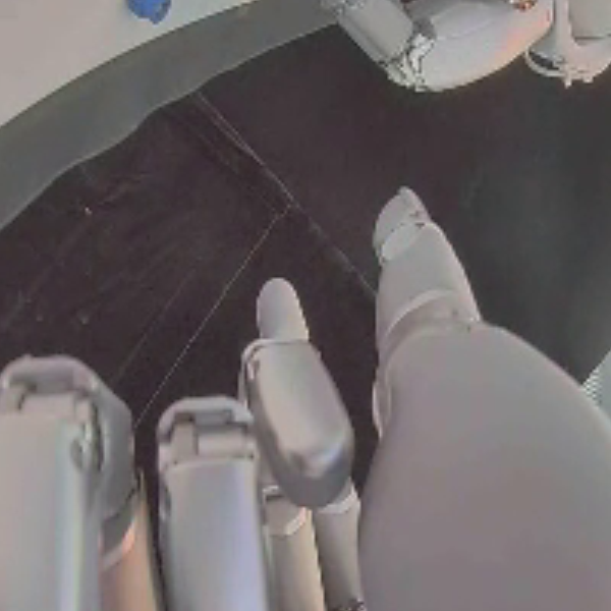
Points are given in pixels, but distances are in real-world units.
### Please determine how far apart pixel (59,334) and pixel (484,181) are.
I'd say 35.1 inches.

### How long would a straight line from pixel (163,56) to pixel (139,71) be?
Approximately 1.0 inches.

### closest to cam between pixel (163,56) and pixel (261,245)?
The closer one is pixel (163,56).

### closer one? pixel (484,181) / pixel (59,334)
Pixel (59,334) is the nearer one.

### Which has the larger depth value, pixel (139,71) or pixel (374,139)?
pixel (374,139)

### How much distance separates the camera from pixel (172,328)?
That's 31.2 inches.

